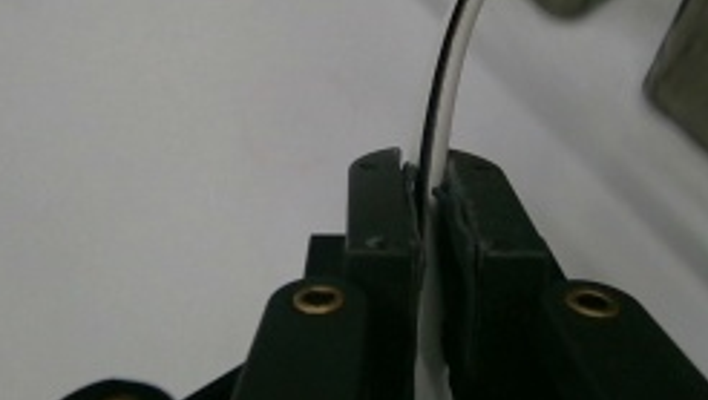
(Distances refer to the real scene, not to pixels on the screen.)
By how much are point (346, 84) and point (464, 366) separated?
15.0 cm

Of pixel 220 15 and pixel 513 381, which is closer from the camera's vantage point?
pixel 513 381

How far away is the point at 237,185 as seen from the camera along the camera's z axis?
20.4 cm

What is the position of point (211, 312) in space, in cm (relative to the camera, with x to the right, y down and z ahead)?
(-4.2, 3.3, 18.8)

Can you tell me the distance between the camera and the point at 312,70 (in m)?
0.219

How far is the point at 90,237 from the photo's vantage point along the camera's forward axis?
204 mm

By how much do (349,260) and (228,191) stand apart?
0.134 meters

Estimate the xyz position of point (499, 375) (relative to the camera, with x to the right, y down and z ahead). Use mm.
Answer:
(17, 21, 77)

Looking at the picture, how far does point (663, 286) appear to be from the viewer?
0.171 metres

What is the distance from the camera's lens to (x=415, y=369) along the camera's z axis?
0.087 metres

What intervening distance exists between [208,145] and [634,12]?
15.3cm

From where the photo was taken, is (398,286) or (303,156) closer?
(398,286)

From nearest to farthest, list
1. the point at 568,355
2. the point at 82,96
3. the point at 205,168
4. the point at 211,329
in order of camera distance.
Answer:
1. the point at 568,355
2. the point at 211,329
3. the point at 205,168
4. the point at 82,96

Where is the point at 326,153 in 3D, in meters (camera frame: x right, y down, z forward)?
(-0.009, -0.015, 0.204)

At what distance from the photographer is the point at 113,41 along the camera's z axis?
0.239 meters

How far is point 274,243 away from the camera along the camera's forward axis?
0.194 meters

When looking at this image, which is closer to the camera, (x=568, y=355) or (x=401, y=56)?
(x=568, y=355)

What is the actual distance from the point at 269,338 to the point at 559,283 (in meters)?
0.034

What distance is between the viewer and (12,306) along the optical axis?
19.8 cm

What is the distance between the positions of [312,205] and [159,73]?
0.272ft

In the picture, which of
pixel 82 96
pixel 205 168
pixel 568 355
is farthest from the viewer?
pixel 82 96

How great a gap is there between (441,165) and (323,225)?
0.100 meters

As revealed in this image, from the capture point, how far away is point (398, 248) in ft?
0.250
